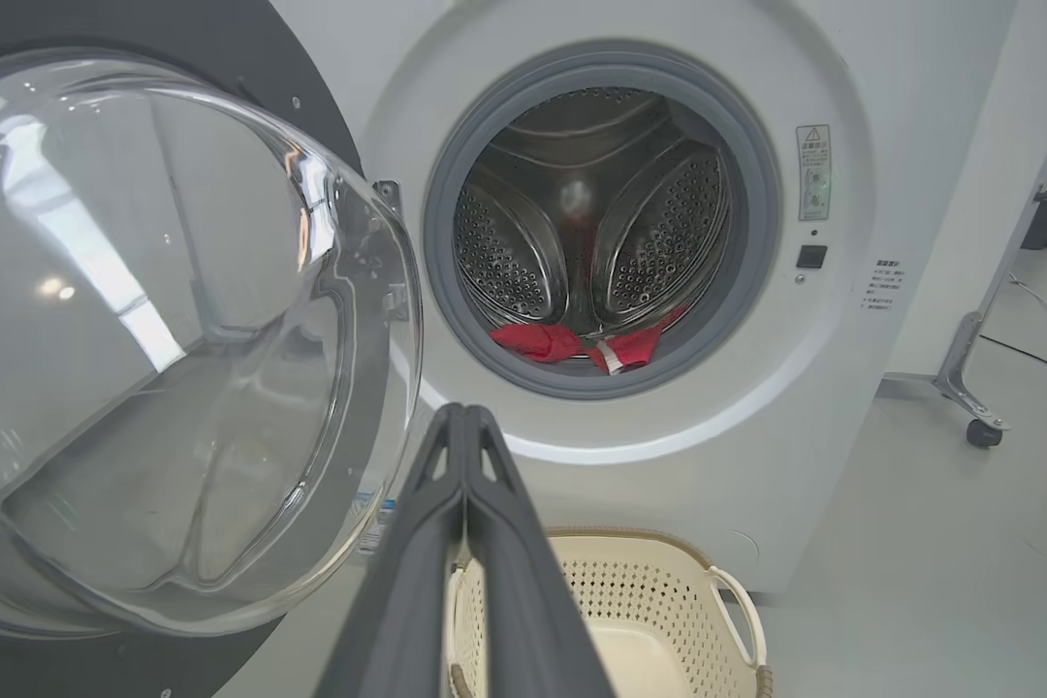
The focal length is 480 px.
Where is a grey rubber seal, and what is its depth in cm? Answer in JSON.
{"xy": [608, 64], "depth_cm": 38.6}
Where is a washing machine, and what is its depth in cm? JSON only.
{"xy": [659, 168], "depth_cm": 71.7}
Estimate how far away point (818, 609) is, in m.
0.633
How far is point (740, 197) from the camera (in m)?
0.416
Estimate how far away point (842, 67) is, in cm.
34.6
